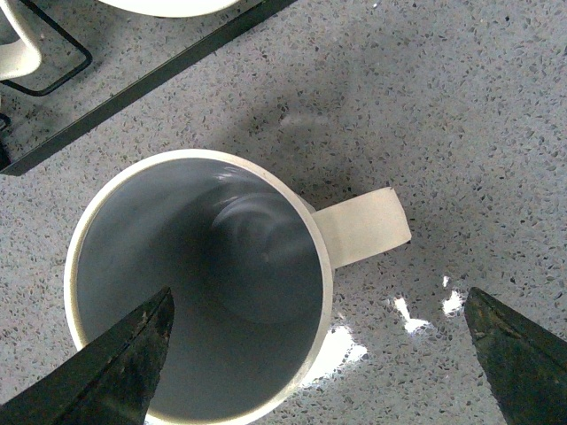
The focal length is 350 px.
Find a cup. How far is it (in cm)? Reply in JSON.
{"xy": [267, 310], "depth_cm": 19.6}
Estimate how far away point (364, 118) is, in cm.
18.8
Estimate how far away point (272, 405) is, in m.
0.098
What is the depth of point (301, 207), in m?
0.099
